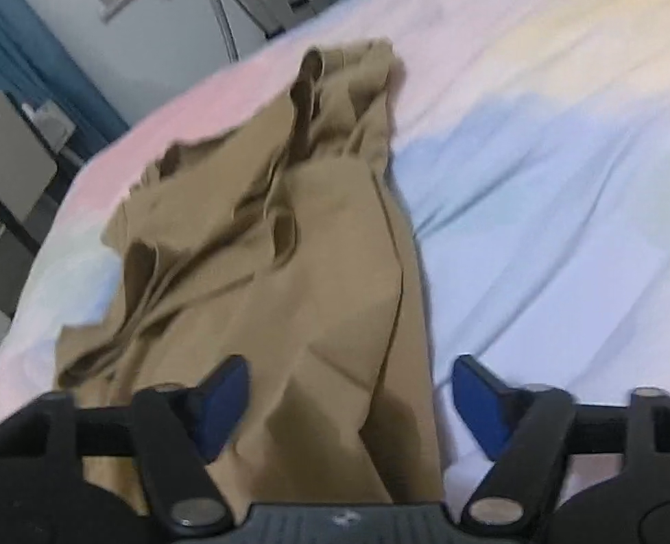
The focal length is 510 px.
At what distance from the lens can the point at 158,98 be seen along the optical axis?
180.2cm

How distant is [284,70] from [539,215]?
1.285 feet

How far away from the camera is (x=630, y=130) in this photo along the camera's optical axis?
0.239 metres

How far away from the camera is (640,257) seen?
0.199 meters

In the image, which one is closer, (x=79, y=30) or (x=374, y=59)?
(x=374, y=59)

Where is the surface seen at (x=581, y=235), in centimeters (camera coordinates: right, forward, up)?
(11.8, 22.4, 1.7)

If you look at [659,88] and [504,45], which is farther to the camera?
[504,45]

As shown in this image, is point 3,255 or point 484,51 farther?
point 3,255

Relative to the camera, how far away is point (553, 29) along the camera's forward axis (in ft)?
1.069

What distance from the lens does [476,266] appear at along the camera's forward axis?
24.9 centimetres

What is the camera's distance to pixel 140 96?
1798 mm

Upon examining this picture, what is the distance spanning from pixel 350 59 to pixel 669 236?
0.300 m

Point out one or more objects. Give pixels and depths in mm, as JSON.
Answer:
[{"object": "bed", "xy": [649, 128], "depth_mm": 233}]

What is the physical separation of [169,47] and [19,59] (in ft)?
2.060

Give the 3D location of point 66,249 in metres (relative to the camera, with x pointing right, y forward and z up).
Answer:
(-0.348, 0.592, 0.026)

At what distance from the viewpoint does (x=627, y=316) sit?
0.617 ft

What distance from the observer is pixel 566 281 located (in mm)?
216

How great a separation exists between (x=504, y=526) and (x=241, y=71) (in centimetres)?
64.8
